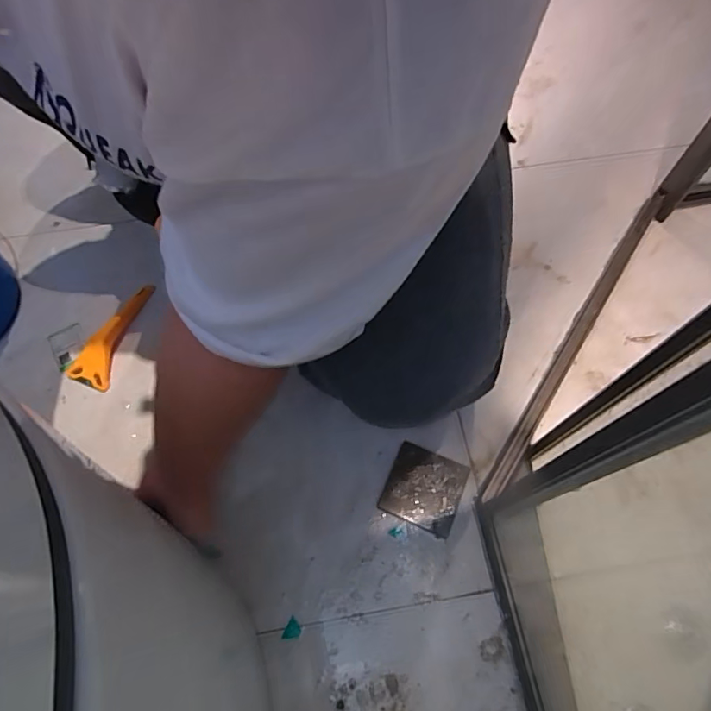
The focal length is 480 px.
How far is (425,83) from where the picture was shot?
0.472 ft

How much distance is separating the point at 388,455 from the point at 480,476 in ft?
0.383

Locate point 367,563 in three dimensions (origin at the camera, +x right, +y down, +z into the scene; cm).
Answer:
(1.3, 24.0, 55.7)

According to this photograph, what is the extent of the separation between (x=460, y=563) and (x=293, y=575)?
192 mm

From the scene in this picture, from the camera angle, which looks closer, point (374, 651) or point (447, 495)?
point (374, 651)

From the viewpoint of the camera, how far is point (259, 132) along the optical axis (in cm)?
15.3

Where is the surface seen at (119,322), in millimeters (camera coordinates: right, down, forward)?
(-333, -47, 679)

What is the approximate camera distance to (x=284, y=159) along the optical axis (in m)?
0.157

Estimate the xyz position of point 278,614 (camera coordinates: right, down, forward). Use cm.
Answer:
(-8.6, 28.8, 53.4)

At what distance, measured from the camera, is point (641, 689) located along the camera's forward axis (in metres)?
0.511

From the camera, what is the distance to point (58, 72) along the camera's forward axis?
0.221 m

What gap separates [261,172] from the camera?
16.2 cm

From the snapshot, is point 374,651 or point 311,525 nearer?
point 374,651

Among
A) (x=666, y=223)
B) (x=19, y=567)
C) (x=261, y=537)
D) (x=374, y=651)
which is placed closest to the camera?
(x=19, y=567)

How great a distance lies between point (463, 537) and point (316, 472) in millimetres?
193

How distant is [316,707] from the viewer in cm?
49.6

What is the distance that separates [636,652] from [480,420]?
302mm

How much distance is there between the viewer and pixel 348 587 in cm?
54.7

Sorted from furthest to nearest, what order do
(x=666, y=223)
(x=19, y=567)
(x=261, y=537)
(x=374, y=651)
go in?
(x=666, y=223), (x=261, y=537), (x=374, y=651), (x=19, y=567)

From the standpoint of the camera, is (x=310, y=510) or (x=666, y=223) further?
(x=666, y=223)

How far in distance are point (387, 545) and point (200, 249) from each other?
1.456ft

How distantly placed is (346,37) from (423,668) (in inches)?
22.45

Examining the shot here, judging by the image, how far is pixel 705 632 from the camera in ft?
1.765
